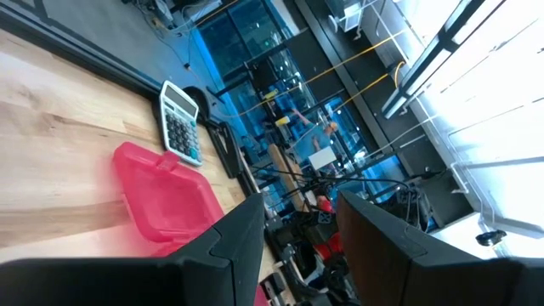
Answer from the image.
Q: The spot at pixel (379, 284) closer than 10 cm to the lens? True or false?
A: true
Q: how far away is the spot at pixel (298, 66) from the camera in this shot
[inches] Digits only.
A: 157.7
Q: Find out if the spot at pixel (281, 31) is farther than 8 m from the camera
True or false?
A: false
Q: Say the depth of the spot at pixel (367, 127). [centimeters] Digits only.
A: 382.8
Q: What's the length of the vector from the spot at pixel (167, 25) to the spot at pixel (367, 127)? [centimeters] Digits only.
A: 298.0
